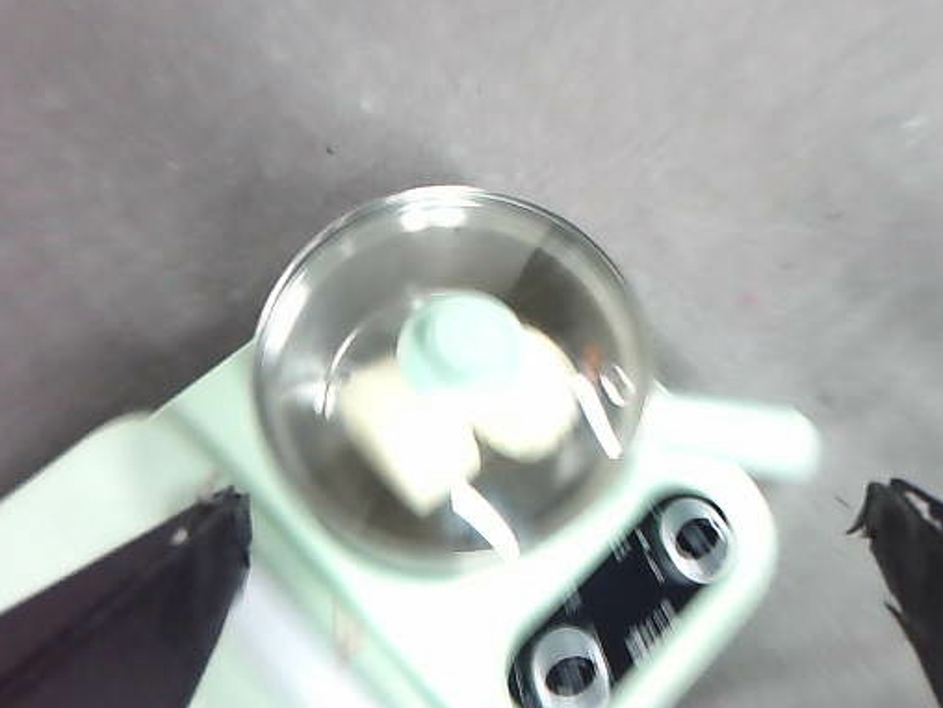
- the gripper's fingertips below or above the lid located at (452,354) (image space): below
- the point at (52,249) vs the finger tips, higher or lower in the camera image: higher
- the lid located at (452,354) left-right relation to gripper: left
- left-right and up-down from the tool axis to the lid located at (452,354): 1.5 inches left / 1.7 inches down
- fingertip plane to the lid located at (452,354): 6.2 inches
